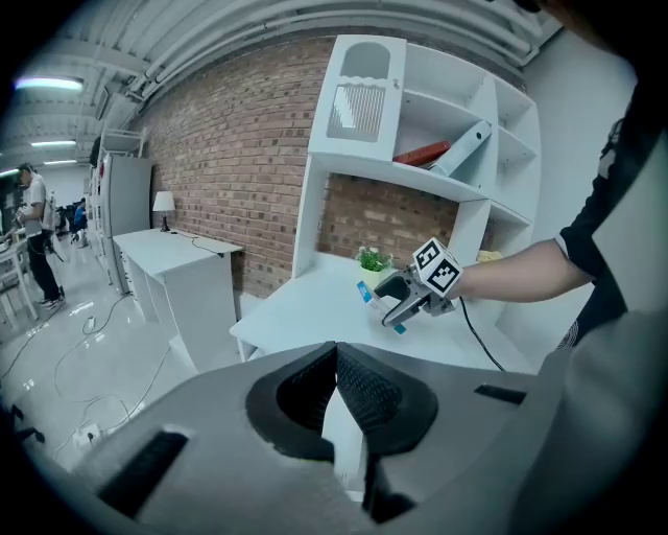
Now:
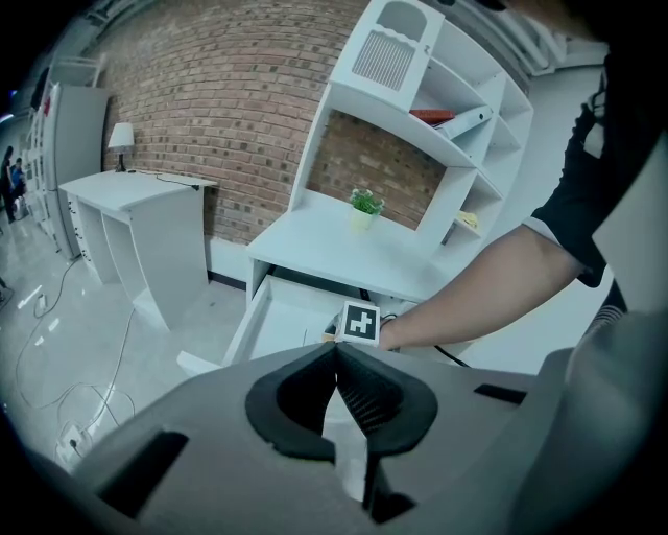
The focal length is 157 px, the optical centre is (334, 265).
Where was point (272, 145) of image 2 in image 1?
[284, 213]
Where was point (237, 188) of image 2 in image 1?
[259, 252]
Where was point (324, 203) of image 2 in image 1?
[333, 263]
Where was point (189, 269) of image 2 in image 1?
[218, 320]
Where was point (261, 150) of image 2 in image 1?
[275, 219]
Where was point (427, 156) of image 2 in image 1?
[435, 196]
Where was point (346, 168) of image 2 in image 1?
[352, 226]
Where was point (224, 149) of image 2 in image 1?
[246, 219]
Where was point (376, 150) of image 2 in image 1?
[379, 203]
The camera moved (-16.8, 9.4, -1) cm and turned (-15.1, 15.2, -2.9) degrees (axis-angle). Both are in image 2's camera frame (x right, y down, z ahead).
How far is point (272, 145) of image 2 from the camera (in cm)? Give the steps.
Match in image 1: (284, 213)
Lens distortion: too large to triangulate
Estimated depth ~ 70.1 cm
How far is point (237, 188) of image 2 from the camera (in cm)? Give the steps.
Match in image 1: (259, 252)
Lens distortion: too large to triangulate
Estimated depth ~ 80.4 cm
